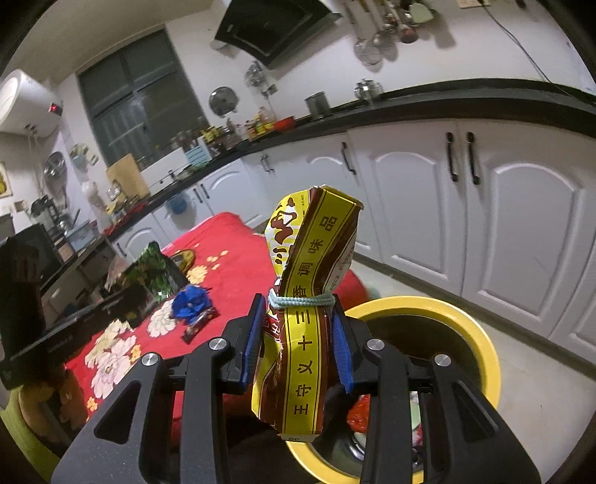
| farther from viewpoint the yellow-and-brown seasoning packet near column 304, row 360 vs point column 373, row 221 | point column 373, row 221 |
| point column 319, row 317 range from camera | 9.8 cm |
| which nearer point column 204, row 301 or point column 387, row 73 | point column 204, row 301 |
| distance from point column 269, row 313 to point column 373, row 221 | 83.9 cm |
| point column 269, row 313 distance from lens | 10.5 cm |
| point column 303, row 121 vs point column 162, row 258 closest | point column 162, row 258 |
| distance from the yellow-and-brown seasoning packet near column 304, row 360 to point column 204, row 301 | 32.2 cm |
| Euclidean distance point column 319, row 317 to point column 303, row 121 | 137.7 cm |
